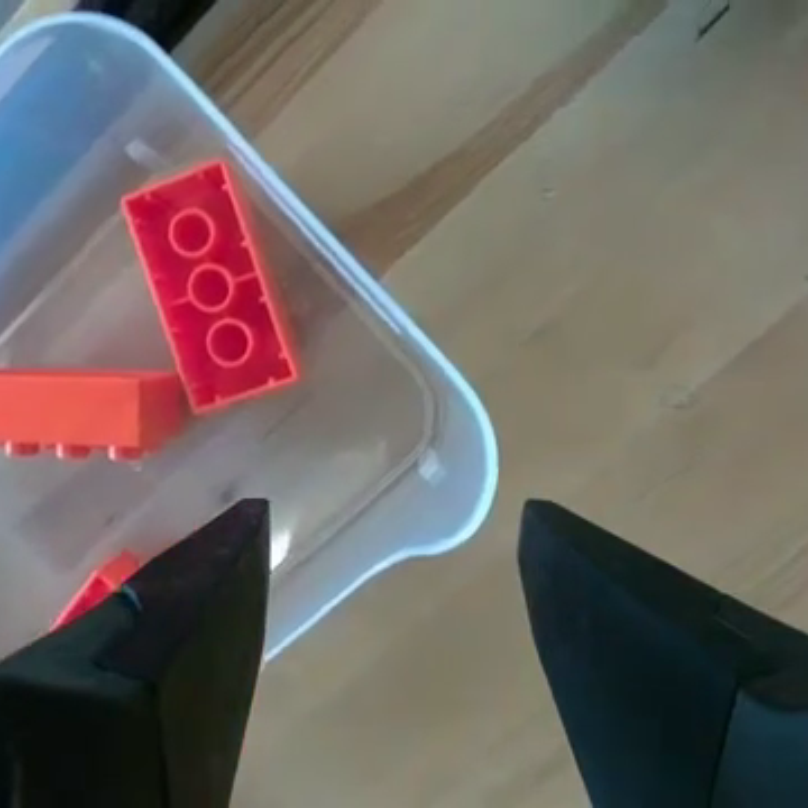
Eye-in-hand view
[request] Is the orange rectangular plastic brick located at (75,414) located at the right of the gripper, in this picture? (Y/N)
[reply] N
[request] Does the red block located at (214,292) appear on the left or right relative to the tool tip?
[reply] Left
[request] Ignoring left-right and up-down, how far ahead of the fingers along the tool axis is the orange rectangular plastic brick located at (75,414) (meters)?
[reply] 0.092 meters
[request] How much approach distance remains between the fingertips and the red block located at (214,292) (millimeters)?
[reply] 110 millimeters
